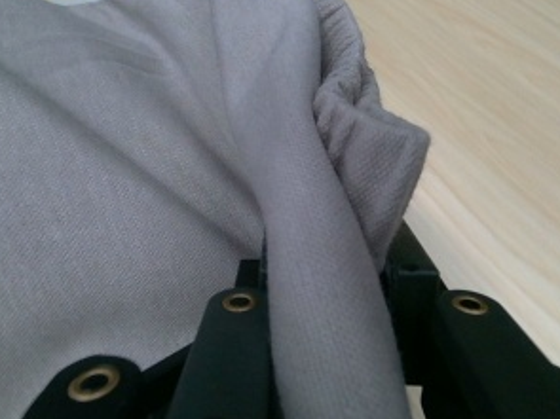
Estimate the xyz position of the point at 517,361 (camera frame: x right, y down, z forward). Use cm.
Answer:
(3.4, 2.2, 5.8)

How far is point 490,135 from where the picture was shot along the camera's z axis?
0.282 meters

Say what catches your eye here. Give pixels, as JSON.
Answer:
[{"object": "fabric", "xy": [316, 226]}]

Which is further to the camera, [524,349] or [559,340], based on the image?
[559,340]

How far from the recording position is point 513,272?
0.239 metres

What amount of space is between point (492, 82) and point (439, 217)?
4.94 inches

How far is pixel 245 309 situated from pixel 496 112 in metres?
0.285

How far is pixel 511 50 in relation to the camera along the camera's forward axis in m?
0.318

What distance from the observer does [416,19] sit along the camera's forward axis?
1.107ft

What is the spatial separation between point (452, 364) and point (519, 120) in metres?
0.280

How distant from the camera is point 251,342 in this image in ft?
0.211

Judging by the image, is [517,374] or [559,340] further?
[559,340]

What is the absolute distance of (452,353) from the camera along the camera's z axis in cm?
6.3

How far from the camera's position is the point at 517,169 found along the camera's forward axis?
0.269 meters

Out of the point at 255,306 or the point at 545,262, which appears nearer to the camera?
the point at 255,306

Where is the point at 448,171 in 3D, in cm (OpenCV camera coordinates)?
(11.2, -2.5, 27.1)

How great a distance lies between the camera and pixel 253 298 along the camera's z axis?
0.076 m

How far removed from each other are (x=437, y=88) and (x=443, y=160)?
64 mm
